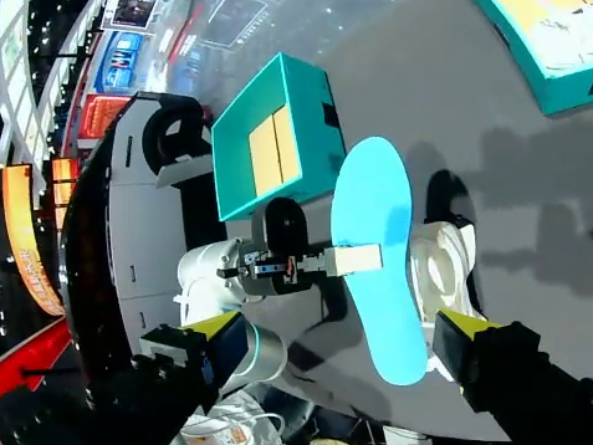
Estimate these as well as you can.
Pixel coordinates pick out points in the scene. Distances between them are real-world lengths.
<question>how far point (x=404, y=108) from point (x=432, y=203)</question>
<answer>18.6 centimetres</answer>
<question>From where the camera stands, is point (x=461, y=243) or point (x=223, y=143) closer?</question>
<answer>Point (x=461, y=243)</answer>
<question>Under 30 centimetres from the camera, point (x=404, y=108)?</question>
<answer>Nope</answer>
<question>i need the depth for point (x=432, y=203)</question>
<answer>40.8 centimetres</answer>
